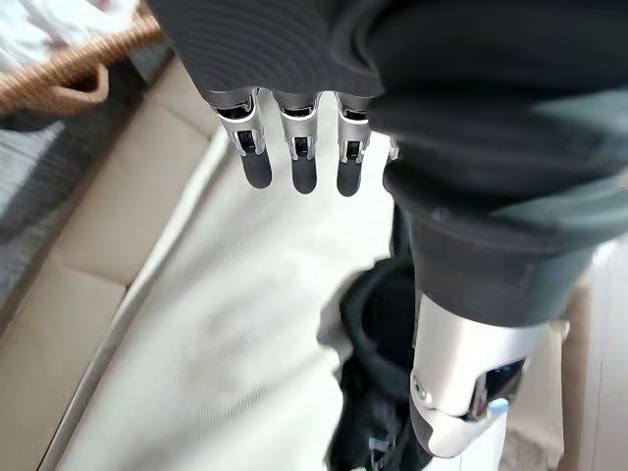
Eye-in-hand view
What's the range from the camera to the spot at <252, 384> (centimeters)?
Roughly 32.2 cm from the viewpoint.
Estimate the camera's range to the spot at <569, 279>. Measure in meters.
About 0.065 m.
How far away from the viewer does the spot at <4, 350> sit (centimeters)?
About 32.0 cm from the camera.
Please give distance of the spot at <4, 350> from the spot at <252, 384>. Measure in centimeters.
Around 26.3 cm.
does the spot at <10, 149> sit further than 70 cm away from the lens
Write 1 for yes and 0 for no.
0
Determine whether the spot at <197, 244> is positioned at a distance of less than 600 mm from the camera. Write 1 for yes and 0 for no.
1
